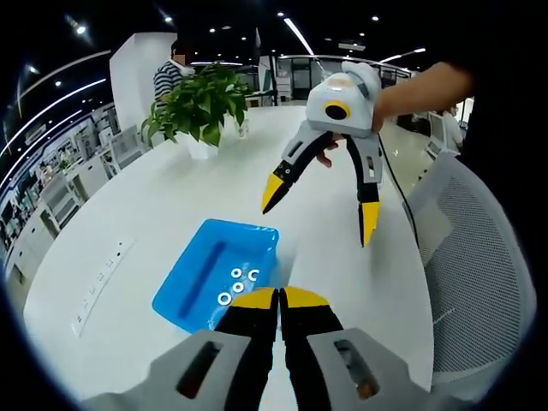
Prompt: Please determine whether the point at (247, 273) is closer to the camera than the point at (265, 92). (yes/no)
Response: yes

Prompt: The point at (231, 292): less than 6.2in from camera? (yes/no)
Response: no

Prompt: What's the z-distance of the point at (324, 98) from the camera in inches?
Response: It's 5.9in away.

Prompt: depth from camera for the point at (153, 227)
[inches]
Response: Approximately 13.5in.

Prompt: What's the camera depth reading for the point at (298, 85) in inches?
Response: That's 207.0in.

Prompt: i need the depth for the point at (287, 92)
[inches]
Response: 216.2in, roughly.

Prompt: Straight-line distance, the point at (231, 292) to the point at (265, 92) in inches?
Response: They're about 73.3in apart.

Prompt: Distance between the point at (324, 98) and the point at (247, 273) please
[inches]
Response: I'd say 9.6in.

